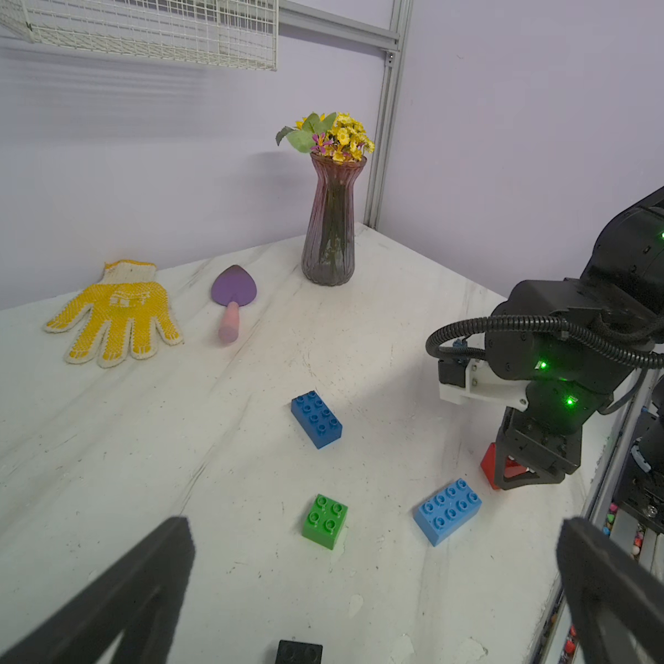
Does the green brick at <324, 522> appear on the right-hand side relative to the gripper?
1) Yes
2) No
2
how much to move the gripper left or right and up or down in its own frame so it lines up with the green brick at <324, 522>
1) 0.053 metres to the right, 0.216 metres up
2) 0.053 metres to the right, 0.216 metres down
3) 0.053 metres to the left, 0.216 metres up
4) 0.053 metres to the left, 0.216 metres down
4
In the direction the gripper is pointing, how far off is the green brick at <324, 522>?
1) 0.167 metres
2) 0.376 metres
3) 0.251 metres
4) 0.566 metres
1
